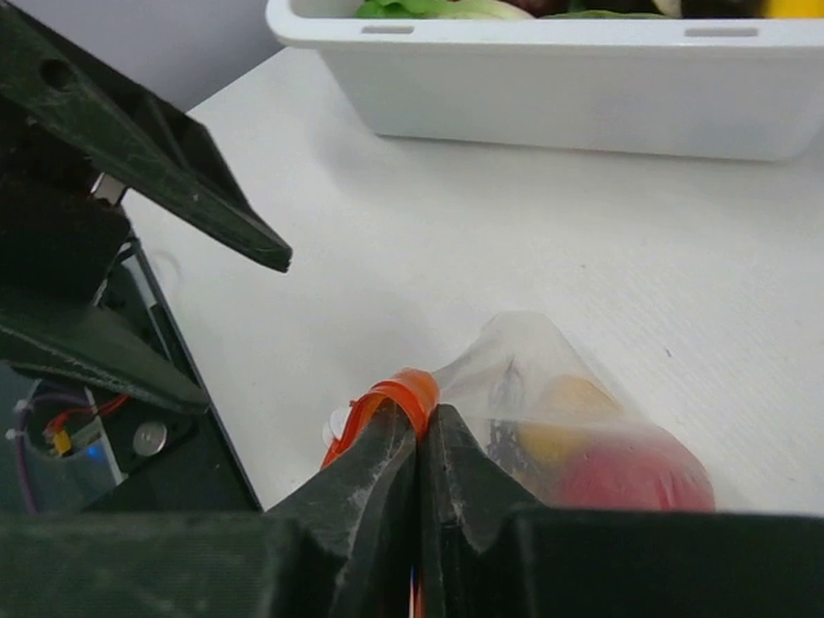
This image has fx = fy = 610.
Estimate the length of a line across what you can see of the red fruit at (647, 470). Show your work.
Real size ≈ 9.0 cm
Edge pixels: (564, 470), (704, 470)
Size in pixels = 704 - 564 = 140 px
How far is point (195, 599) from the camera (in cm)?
3.2
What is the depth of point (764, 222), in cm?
44.1
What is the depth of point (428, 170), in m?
0.532
